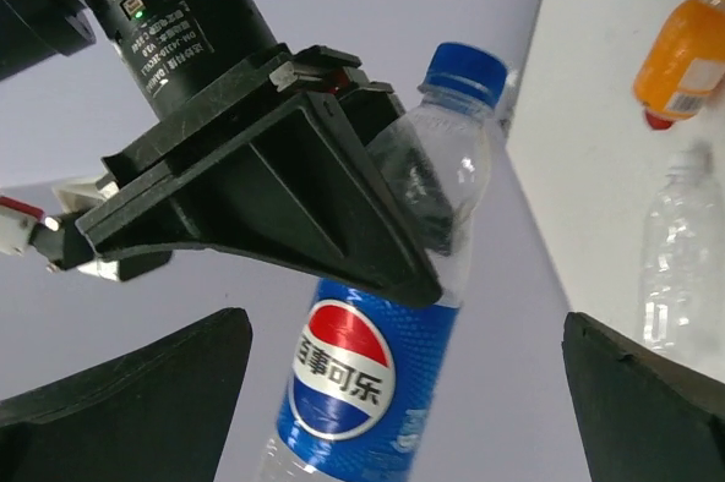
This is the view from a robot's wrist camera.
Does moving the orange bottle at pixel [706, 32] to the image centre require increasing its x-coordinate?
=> no
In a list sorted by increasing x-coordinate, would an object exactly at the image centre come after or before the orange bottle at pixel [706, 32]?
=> before
